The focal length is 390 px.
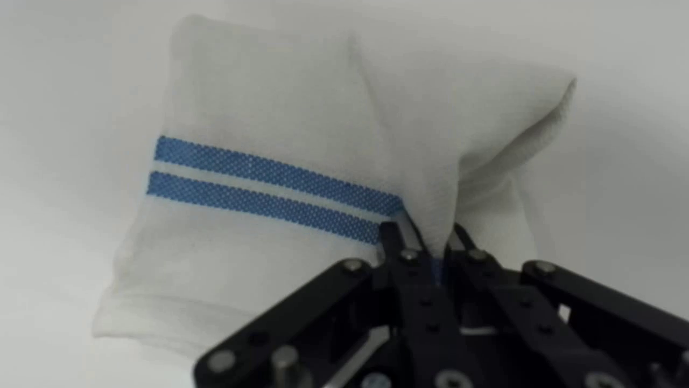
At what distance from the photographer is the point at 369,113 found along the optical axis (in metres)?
0.174

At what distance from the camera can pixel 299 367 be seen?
87mm

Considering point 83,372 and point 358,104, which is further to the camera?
point 83,372

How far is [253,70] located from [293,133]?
1.33 inches

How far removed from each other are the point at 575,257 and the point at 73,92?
249mm

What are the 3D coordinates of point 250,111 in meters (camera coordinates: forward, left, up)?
(0.178, 0.043, 0.038)

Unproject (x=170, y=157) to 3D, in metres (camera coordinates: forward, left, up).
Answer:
(0.181, 0.081, 0.017)

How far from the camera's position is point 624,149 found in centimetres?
17.2

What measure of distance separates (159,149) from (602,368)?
0.180 metres

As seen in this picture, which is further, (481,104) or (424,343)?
(481,104)

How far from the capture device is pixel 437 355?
3.13 inches

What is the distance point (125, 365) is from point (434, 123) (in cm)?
19.9

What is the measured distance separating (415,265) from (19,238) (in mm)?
207

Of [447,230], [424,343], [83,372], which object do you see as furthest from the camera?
[83,372]

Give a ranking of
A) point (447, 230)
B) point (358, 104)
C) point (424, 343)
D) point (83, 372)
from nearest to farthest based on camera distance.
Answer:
point (424, 343), point (447, 230), point (358, 104), point (83, 372)

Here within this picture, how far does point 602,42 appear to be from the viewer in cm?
16.7

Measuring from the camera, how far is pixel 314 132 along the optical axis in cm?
17.7

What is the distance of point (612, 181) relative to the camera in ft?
0.571

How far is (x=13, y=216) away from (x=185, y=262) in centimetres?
10.0

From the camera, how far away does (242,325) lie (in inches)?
7.23

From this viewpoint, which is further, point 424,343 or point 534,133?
point 534,133

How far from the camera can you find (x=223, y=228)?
0.184 m

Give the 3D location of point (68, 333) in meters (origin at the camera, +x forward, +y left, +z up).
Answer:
(0.209, 0.147, -0.073)
